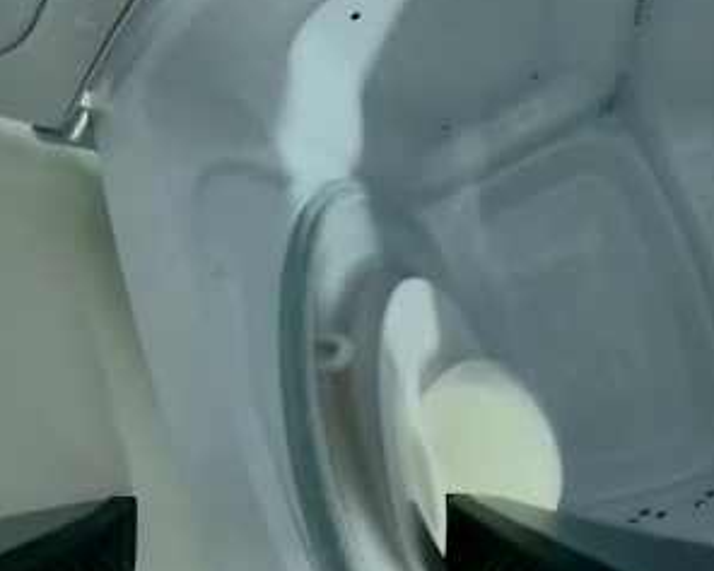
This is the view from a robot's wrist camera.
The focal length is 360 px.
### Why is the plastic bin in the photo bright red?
The bin isn't red; it looks a pale bluish grey.

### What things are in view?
A pale plastic bin, a round-rimmed lid-like object with a pale round shape beside it, and two dark gripper fingers at the bottom edge.

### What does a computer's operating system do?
Manages its hardware and programs

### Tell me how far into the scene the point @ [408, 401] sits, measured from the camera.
11.9 centimeters.

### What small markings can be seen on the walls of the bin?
Small dark dots or holes

